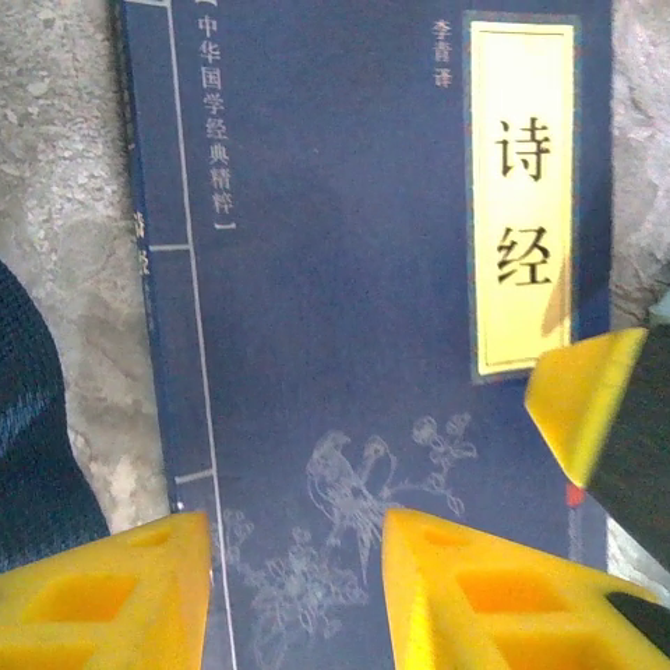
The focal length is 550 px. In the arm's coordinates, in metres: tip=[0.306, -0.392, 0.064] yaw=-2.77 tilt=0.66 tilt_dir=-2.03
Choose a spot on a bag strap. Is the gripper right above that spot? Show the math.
Bag strap: pixel (2, 405)
Where the gripper would land: (219, 489)
Error right in the picture: about -0.043 m
Error up in the picture: about 0.021 m
Picture right, in the arm's axes = (cos(yaw), sin(yaw)) = (cos(-2.77), sin(-2.77)) = (-0.932, -0.363)
Picture up, in the arm's axes = (-sin(yaw), cos(yaw)) = (0.363, -0.932)
Move = error right * picture right + error up * picture up = -0.043 * (-0.932, -0.363) + 0.021 * (0.363, -0.932) = (0.048, -0.004) m
Target = tip + move = (0.306, -0.392) + (0.048, -0.004) = (0.354, -0.396) m
Length of the move = sqrt(0.048^2 + (-0.004)^2) = 0.048 m
Lined up (within 0.02 m)? 0.048 >= 0.02, so no
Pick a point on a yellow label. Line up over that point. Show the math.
Yellow label: pixel (519, 196)
Where the gripper would land: (219, 489)
Error right in the picture: about 0.081 m
Error up in the picture: about 0.071 m
Picture right, in the arm's axes = (cos(yaw), sin(yaw)) = (cos(-2.77), sin(-2.77)) = (-0.932, -0.363)
Picture up, in the arm's axes = (-sin(yaw), cos(yaw)) = (0.363, -0.932)
Move = error right * picture right + error up * picture up = 0.081 * (-0.932, -0.363) + 0.071 * (0.363, -0.932) = (-0.050, -0.096) m
Target = tip + move = (0.306, -0.392) + (-0.050, -0.096) = (0.256, -0.488) m
Length of the move = sqrt((-0.050)^2 + (-0.096)^2) = 0.108 m
Lined up before moving (within 0.02 m)? 0.108 >= 0.02, so no
